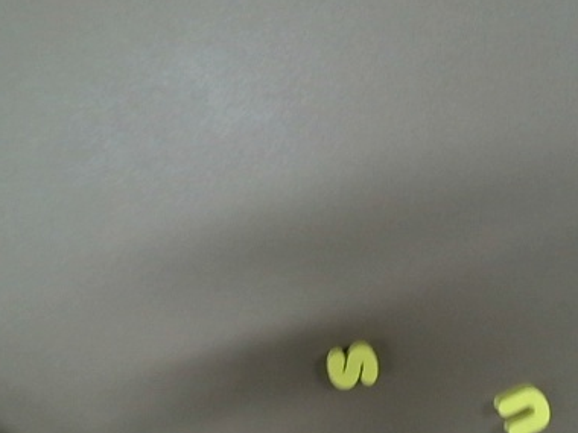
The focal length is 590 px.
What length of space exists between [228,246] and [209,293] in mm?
25

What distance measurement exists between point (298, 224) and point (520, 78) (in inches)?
5.02

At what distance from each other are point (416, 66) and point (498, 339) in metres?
0.142

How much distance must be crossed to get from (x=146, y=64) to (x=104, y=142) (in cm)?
4.2

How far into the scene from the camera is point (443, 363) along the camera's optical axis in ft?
0.970

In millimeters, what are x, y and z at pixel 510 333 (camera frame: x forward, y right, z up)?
(295, 112, -59)

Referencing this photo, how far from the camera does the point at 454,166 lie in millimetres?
287

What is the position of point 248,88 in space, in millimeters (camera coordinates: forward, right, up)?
(282, -19, 60)

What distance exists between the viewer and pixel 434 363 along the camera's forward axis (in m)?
0.296

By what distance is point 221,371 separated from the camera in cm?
29.3

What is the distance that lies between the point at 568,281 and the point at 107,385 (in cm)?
23.7

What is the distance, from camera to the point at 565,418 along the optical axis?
0.300 m

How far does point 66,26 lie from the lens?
278 mm

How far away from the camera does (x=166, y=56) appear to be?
0.918ft

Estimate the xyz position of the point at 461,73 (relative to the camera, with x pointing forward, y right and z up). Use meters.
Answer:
(0.284, 0.082, 0.068)

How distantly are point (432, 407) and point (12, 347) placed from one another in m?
0.214

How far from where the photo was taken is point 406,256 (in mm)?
290

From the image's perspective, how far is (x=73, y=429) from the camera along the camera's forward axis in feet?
0.962
